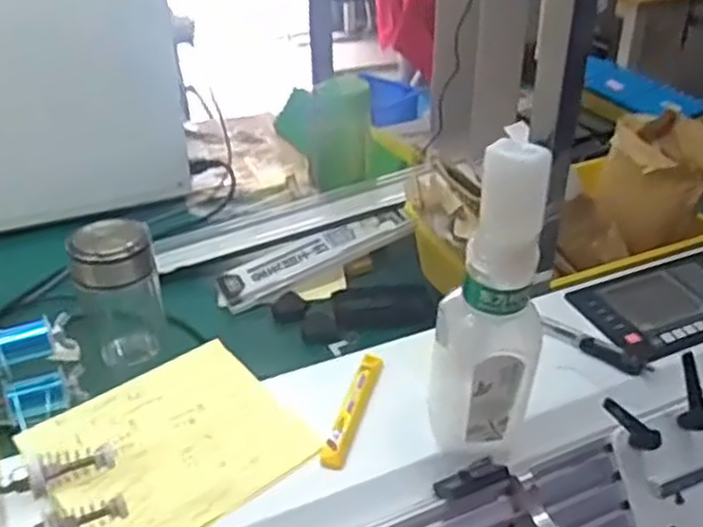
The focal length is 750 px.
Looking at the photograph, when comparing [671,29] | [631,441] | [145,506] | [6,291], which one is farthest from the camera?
[671,29]

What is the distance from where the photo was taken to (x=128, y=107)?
94.9 centimetres

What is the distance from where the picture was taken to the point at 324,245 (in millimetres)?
886

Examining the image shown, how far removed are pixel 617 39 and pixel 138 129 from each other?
5.721ft

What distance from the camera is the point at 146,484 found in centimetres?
46.4

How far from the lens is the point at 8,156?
92.4cm

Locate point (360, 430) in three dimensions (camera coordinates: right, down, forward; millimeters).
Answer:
(6, 111, 499)

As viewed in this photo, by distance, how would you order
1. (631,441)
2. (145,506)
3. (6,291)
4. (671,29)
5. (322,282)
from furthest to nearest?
(671,29) → (6,291) → (322,282) → (631,441) → (145,506)

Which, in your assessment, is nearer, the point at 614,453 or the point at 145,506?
the point at 145,506

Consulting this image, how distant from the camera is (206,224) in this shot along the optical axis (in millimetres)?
1014

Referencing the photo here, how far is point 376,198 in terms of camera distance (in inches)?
36.62

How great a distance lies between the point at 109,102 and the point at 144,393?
52.9cm

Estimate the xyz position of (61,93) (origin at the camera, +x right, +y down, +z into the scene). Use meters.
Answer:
(-0.346, -0.203, 0.913)

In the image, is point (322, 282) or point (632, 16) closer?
point (322, 282)

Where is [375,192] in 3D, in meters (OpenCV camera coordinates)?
(0.030, -0.090, 0.939)

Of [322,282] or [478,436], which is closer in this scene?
[478,436]

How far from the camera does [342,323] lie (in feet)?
2.65

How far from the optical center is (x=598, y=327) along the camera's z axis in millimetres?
588

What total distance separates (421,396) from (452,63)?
0.59 m

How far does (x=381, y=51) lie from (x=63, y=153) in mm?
2027

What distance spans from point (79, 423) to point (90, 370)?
0.20 metres

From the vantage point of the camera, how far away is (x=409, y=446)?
49.6 centimetres

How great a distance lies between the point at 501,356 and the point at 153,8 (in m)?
0.68
